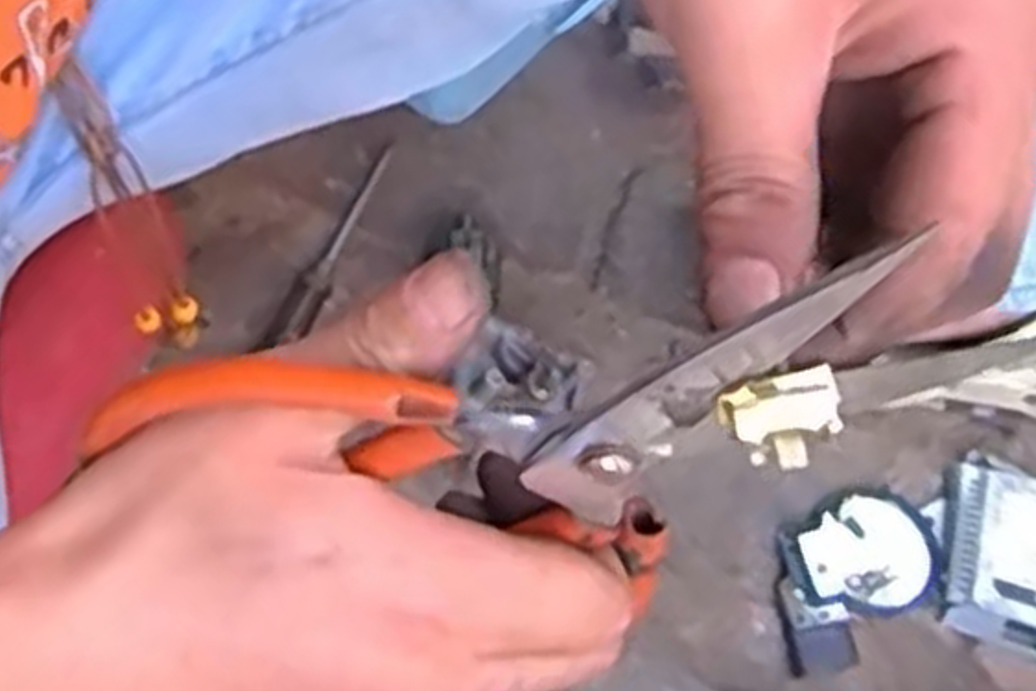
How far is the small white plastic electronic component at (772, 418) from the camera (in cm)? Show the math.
Edges: (718, 418), (841, 418)
Real size ~ 2.2 cm
Apparent size = 841 - 718 = 123 px
Focal length ~ 1320 px
Depth = focal length * real size / apparent size = 1320 * 2.2 / 123 = 23.6 cm
